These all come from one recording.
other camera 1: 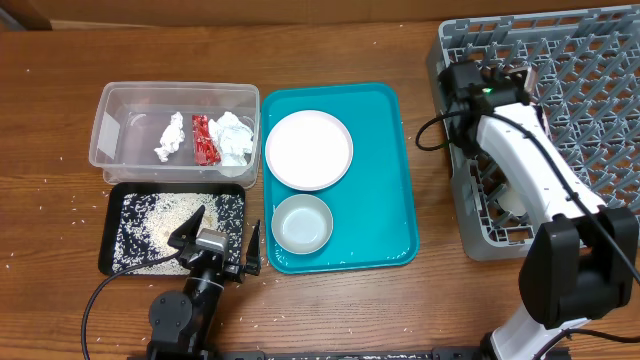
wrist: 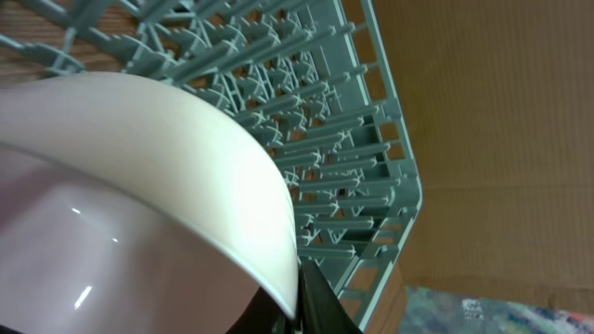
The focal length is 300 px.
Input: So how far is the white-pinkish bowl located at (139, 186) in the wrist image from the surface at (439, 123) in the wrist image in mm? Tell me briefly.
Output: Estimated: 483 millimetres.
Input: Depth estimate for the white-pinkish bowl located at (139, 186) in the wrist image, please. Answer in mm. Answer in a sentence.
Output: It's roughly 58 millimetres from the lens.
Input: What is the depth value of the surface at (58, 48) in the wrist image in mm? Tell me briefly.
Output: Looks like 202 millimetres.
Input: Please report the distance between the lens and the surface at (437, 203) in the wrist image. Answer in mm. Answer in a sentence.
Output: That's 508 millimetres.
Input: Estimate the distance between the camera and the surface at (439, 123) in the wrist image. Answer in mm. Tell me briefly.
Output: Roughly 463 millimetres from the viewpoint.
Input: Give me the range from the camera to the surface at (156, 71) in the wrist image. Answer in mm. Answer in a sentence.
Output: The camera is 232 millimetres from the surface at (156, 71) in the wrist image.
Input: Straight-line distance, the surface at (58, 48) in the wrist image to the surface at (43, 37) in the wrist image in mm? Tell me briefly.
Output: Roughly 10 millimetres in a straight line.
